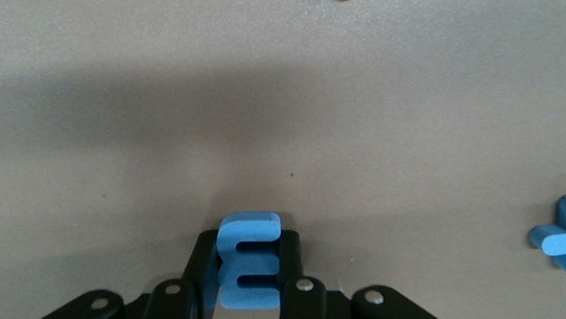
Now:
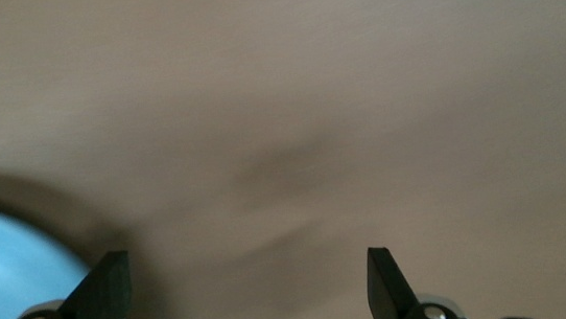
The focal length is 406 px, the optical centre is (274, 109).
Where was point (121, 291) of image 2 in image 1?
on the gripper
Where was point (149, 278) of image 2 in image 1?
out of view
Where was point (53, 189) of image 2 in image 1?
out of view
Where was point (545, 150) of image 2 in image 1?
[64, 114]
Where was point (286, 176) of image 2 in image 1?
out of view
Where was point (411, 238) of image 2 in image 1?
out of view
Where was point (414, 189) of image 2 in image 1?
out of view
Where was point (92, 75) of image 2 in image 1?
out of view
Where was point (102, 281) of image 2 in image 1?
on the gripper
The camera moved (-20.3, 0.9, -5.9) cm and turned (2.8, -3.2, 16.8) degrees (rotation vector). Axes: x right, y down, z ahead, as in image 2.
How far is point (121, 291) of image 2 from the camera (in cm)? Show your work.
In image 1: it moves with the camera, so can't triangulate
Estimated depth: about 14.1 cm
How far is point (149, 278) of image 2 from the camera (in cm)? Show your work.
In image 1: out of view, so can't triangulate
Estimated depth: about 21.4 cm
